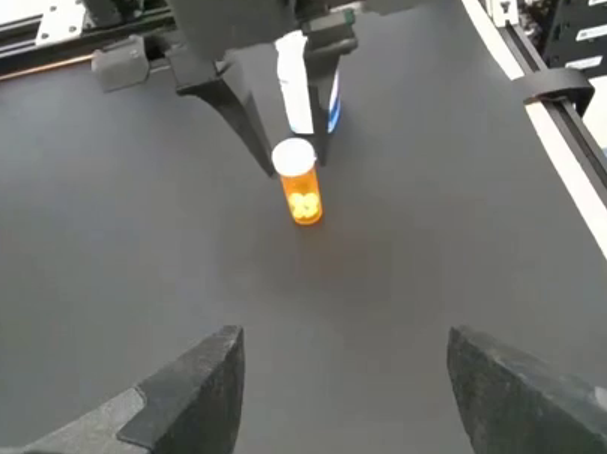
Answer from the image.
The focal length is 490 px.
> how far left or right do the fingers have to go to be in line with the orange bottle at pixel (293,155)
left by 1.5 centimeters
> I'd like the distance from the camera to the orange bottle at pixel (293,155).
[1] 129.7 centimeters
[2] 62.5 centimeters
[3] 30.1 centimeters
[3]
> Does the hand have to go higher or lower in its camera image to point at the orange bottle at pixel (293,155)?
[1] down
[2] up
[2]
